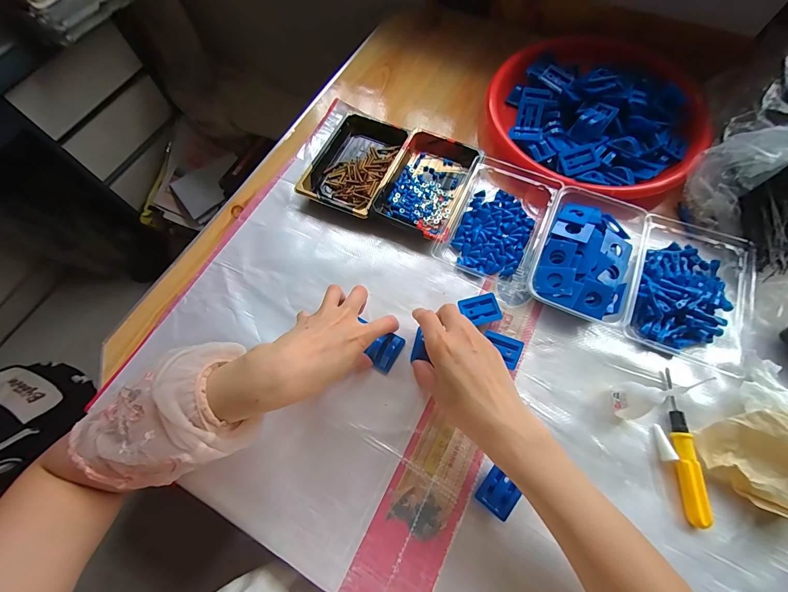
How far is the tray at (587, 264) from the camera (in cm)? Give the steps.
Edges: (603, 197), (570, 313)
True size across the view ≈ 14.5 cm
Size in the image = √((603 − 570)² + (313 − 197)²) = 121 px
Focal length ≈ 340 px
Depth = focal length × true size ÷ size in the image = 340 × 14.5 ÷ 121 = 40.7 cm
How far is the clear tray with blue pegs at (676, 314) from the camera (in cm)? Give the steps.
Edges: (709, 229), (682, 358)
True size across the view ≈ 15.2 cm
Size in the image = √((709 − 682)² + (358 − 229)²) = 132 px
Depth = focal length × true size ÷ size in the image = 340 × 15.2 ÷ 132 = 39.2 cm
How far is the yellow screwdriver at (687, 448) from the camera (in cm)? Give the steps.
Edges: (664, 369), (701, 529)
True size across the view ≈ 16.2 cm
Size in the image = √((701 − 664)² + (529 − 369)²) = 164 px
Depth = focal length × true size ÷ size in the image = 340 × 16.2 ÷ 164 = 33.6 cm
